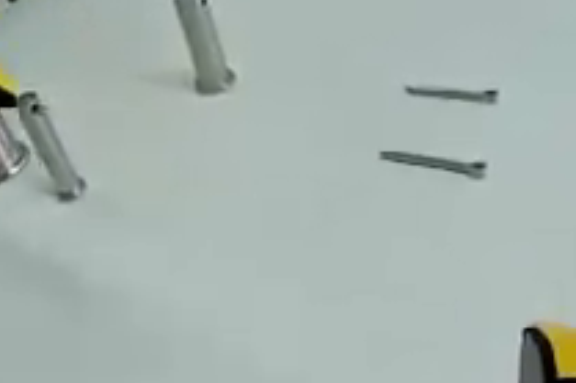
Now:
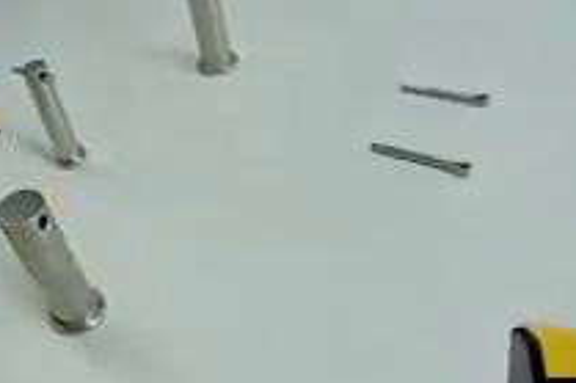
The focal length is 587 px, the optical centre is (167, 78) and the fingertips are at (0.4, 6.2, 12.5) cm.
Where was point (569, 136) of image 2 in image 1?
out of view
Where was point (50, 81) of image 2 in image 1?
[44, 112]
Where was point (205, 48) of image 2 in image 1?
[200, 67]
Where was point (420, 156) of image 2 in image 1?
[432, 160]
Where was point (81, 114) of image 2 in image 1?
[77, 146]
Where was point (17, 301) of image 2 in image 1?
[21, 331]
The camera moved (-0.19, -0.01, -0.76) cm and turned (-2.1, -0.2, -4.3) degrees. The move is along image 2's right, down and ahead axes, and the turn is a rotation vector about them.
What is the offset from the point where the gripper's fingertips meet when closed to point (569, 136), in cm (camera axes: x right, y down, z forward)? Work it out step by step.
In image 1: out of view, so can't triangulate
Estimated depth ≈ 24.1 cm
Right of the camera ≈ 20.0 cm
Down from the camera ≈ 2.9 cm
From the fingertips = (right, down, depth) - fingertips = (20.0, 2.9, 24.1) - (0.4, 6.2, 12.5) = (19.6, -3.3, 11.6) cm
Between the fingers? no
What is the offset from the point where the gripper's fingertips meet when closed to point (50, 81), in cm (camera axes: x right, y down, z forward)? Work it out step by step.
In image 1: (44, 112)
Lens distortion: small
Without the rotation = (44, 112) rotated by (2.1, 0.2, 4.3) degrees = (45, 81)
Parallax in x = 45 - 50 = -5 px, too small to triangulate
Estimated depth ≈ 30.3 cm
Right of the camera = (x - centre x) × depth / focal length = (50 - 167) × 30.3 / 587 = -6.0 cm
Down from the camera = (y - centre y) × depth / focal length = (81 - 78) × 30.3 / 587 = 0.2 cm
From the fingertips = (right, down, depth) - fingertips = (-6.0, 0.2, 30.3) - (0.4, 6.2, 12.5) = (-6.4, -6.0, 17.8) cm
Between the fingers? no
